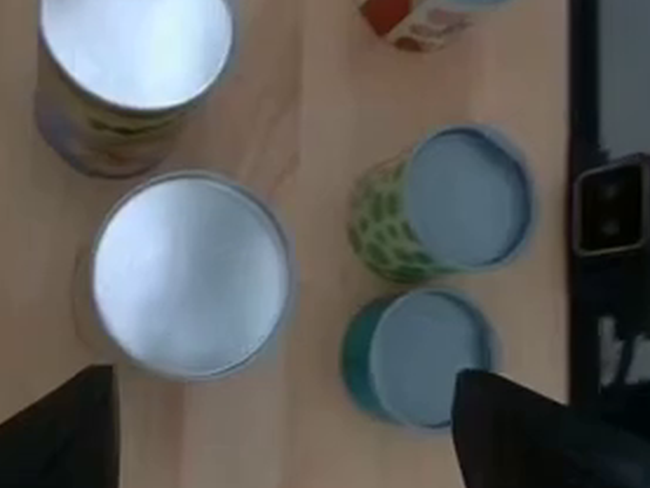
- depth at the surface at x=85, y=29: 24.0cm
- Euclidean distance the surface at x=374, y=167 to the surface at x=87, y=48: 16.0cm
- depth to the surface at x=428, y=329: 34.4cm
- the surface at x=263, y=55 distance from viewpoint: 36.4cm
- the surface at x=34, y=139 depth from viewpoint: 31.9cm
- the surface at x=87, y=48 or the surface at x=374, y=167 in front: the surface at x=87, y=48
- camera depth of the surface at x=151, y=315: 23.5cm
- the surface at x=151, y=315 → the surface at x=263, y=55 length: 17.3cm
